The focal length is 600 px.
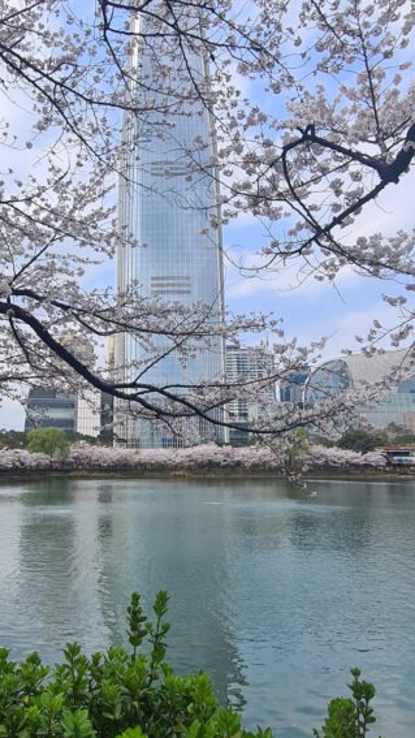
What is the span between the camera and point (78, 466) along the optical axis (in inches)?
2606

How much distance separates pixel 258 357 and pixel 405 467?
61553mm

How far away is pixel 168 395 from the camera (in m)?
5.32

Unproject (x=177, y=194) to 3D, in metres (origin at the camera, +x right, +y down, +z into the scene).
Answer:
(-0.32, -1.80, 6.10)

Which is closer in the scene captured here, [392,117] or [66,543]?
[392,117]

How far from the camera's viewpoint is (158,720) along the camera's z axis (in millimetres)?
2080

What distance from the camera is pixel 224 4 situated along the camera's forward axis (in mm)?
4823

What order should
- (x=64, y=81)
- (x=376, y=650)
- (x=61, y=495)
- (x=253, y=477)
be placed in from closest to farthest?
(x=64, y=81) < (x=376, y=650) < (x=61, y=495) < (x=253, y=477)

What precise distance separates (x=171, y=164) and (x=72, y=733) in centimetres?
595

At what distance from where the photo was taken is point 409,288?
627 centimetres

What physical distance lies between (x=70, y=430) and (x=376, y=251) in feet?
231

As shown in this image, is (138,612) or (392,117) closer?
(138,612)

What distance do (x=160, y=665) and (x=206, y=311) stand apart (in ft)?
15.6

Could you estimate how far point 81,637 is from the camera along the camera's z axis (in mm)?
9025

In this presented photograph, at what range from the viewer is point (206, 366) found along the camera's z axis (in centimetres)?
1695

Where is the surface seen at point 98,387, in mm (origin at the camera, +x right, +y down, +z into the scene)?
(-963, 150, 5216)

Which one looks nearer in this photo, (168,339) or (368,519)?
(168,339)

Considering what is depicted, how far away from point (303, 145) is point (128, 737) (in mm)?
5109

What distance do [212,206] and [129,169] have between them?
1061 millimetres

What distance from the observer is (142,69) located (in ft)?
17.9

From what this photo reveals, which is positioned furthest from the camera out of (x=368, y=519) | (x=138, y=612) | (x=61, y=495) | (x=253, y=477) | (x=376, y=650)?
(x=253, y=477)

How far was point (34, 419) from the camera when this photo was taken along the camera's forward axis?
9.84 meters

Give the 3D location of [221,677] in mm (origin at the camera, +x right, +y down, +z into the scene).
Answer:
(153, 3874, 7873)
